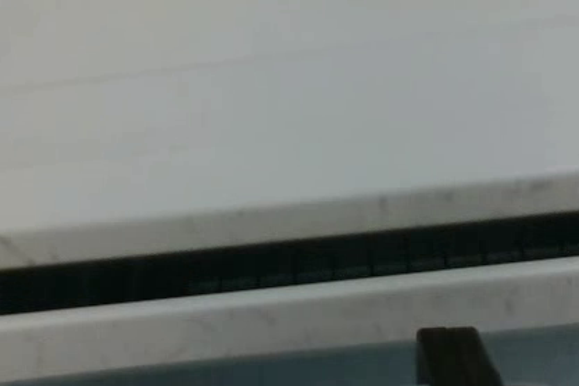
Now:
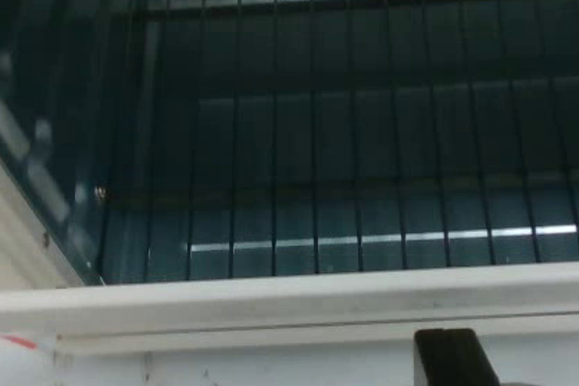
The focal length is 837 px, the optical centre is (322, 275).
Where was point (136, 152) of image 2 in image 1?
hidden
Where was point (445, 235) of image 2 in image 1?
out of view
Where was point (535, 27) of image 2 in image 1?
hidden
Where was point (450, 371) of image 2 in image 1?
on the gripper
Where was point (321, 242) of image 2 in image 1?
out of view
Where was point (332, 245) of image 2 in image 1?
out of view
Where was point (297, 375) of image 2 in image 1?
out of view
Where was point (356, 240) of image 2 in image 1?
out of view
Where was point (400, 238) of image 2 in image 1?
out of view
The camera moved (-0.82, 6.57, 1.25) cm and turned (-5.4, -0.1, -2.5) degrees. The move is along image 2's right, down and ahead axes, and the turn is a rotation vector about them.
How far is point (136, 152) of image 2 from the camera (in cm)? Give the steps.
Same point in image 1: hidden, so can't triangulate
Depth by eye ≈ 50.2 cm
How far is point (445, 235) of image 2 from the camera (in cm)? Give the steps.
Same point in image 1: out of view, so can't triangulate
Depth by eye ≈ 48.5 cm
